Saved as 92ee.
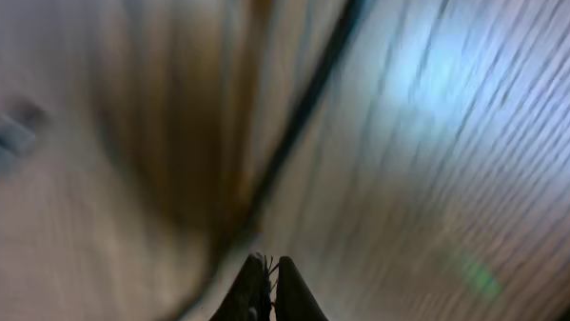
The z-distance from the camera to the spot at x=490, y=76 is 3 inches.
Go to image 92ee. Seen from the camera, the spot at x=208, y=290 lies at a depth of 5 inches.
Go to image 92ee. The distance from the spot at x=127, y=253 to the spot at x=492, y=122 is 5 inches.
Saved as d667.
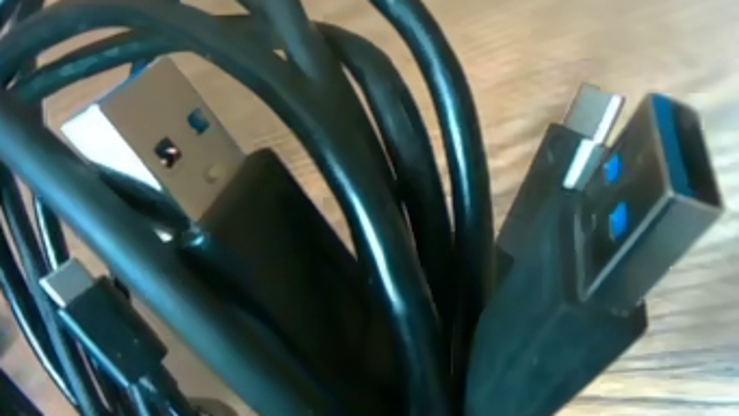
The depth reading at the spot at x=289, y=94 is 3 inches.
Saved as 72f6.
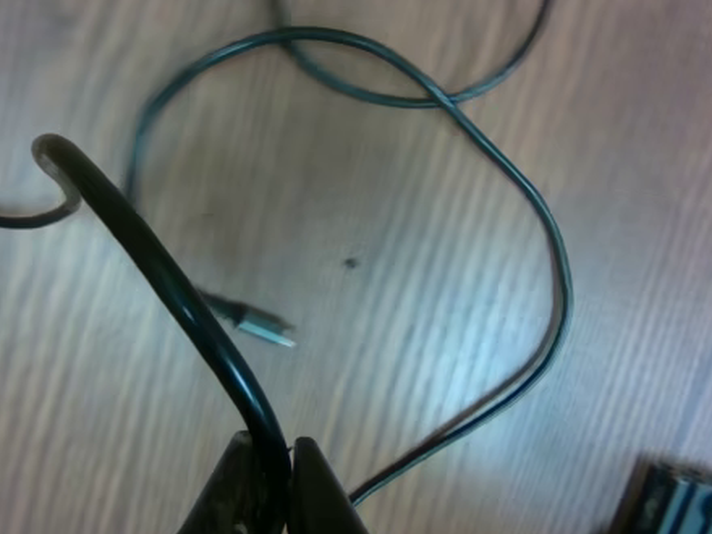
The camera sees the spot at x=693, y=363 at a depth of 13 inches.
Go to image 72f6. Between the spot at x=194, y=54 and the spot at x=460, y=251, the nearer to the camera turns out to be the spot at x=194, y=54.
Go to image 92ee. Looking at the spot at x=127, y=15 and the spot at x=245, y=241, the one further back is the spot at x=245, y=241.
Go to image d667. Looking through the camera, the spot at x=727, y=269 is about 10 inches away.
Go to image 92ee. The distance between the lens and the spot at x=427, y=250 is 5 inches.
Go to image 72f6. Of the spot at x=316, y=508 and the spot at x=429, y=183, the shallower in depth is the spot at x=316, y=508.
